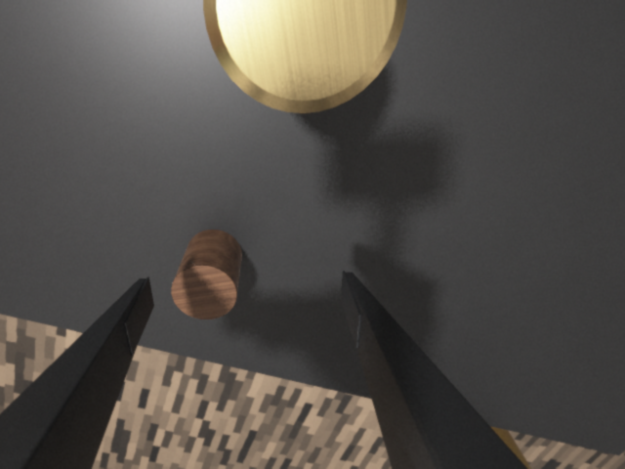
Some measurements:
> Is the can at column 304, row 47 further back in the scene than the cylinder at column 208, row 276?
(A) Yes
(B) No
(B) No
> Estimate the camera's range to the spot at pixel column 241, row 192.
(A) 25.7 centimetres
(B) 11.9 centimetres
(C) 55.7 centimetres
(A) 25.7 centimetres
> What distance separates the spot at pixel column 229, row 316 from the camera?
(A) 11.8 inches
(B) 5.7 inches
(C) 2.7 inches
(A) 11.8 inches
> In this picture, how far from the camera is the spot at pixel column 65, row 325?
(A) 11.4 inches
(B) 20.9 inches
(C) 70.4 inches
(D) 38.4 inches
(A) 11.4 inches
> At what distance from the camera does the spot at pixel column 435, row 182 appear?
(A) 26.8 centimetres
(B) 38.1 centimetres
(A) 26.8 centimetres
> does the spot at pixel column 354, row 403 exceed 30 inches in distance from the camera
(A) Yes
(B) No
(A) Yes
